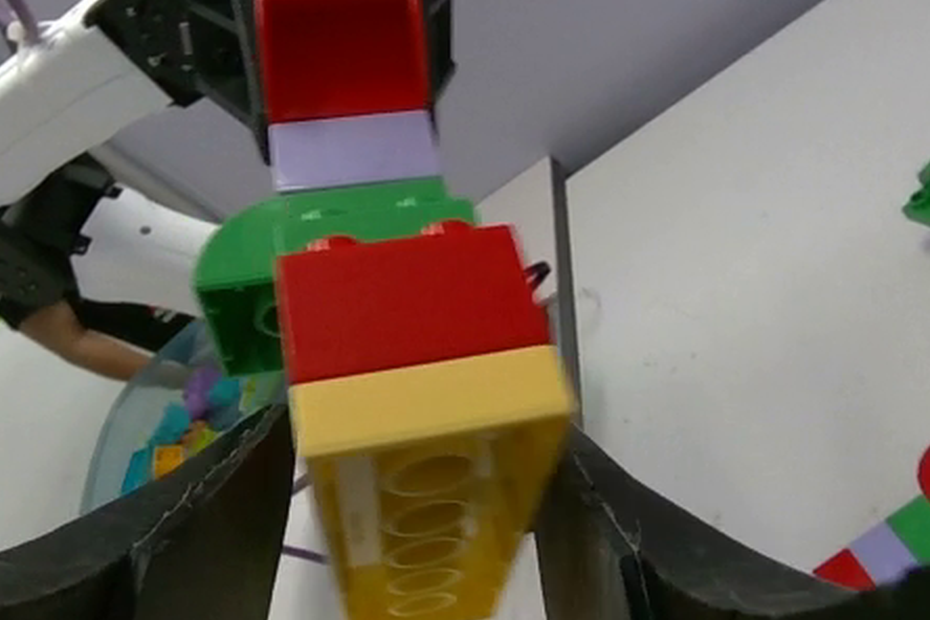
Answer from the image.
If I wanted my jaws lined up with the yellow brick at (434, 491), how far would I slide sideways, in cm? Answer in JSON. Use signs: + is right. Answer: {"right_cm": 0.5}
